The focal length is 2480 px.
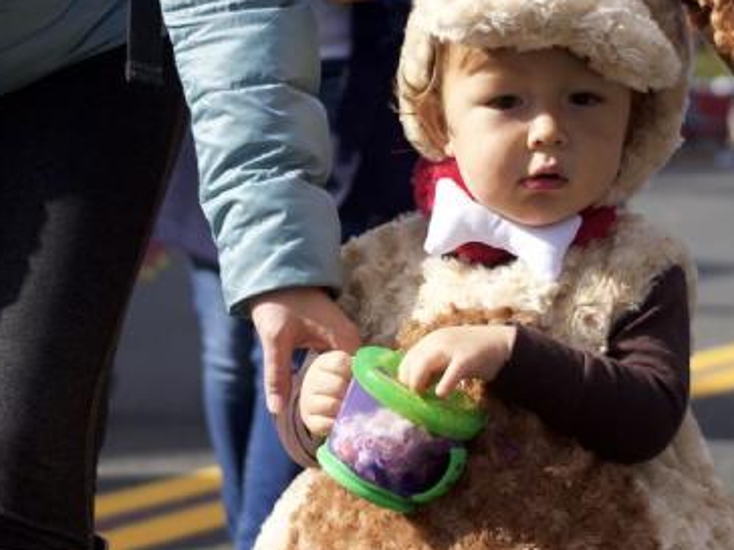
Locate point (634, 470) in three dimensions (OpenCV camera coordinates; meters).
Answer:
(0.27, 0.20, 2.51)

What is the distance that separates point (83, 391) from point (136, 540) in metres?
2.96

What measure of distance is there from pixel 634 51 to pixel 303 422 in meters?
0.50

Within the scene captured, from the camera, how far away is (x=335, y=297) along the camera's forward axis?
2.48m

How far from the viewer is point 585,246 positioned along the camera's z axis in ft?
8.37

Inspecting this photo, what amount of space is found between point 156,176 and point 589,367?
1.82ft

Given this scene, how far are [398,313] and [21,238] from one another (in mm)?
409

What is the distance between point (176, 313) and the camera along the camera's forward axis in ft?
33.6

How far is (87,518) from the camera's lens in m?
2.69

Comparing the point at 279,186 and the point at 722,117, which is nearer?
the point at 279,186

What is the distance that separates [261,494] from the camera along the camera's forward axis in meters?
3.93

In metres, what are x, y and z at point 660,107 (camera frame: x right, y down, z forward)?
(0.31, -0.18, 2.60)

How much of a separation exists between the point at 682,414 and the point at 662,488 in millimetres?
79

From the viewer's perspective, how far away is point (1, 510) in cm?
261

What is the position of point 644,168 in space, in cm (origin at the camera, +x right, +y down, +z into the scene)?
(29, -11, 262)

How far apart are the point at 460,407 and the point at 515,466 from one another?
0.37ft

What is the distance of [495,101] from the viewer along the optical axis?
8.36 ft

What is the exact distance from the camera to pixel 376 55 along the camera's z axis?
3.95 meters

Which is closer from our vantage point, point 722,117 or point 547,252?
point 547,252

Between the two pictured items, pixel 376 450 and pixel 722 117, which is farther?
pixel 722 117

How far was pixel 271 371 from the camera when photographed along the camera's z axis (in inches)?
95.5
